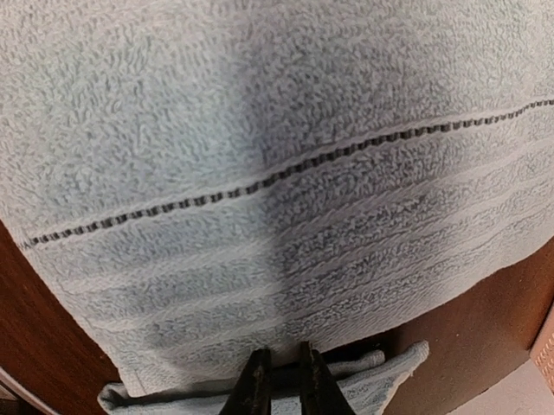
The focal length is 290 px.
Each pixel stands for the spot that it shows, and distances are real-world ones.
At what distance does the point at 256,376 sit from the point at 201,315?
0.080ft

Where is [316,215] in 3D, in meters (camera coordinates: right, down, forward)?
(0.008, 0.002, 0.068)

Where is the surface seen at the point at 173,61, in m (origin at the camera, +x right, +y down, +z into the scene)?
(-0.020, -0.026, 0.047)

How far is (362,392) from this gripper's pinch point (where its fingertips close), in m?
0.045

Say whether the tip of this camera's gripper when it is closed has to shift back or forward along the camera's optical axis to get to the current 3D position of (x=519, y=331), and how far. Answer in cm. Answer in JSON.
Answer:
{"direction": "forward", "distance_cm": 8.3}

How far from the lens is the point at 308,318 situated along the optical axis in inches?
3.24

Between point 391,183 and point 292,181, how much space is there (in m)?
0.026

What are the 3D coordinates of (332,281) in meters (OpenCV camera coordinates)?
(0.014, 0.021, 0.079)

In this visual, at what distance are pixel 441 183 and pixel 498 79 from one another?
3.6cm

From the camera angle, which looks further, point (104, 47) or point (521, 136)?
point (521, 136)

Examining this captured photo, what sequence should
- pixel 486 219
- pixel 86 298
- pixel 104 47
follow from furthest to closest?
pixel 486 219, pixel 86 298, pixel 104 47

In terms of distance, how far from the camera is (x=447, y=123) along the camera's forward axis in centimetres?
6.5

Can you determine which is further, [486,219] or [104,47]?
[486,219]

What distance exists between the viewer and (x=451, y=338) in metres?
0.127

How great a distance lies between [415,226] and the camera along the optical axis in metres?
0.078

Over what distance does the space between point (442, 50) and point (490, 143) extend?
3.5 centimetres

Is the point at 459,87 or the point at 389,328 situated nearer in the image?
the point at 459,87

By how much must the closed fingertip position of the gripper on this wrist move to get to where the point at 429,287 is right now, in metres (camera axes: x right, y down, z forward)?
(0.052, -0.025, 0.002)

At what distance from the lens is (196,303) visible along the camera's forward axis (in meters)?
0.070

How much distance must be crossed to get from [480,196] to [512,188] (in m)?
0.019

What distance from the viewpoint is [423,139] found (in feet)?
0.214

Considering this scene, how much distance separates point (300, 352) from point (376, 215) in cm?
4.8

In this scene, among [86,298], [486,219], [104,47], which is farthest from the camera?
[486,219]

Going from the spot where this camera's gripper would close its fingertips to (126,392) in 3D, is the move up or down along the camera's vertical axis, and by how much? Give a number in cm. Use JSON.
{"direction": "down", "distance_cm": 1.8}

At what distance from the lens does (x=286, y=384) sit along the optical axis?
93 mm

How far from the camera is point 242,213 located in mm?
63

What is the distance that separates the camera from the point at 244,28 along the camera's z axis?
0.047 meters
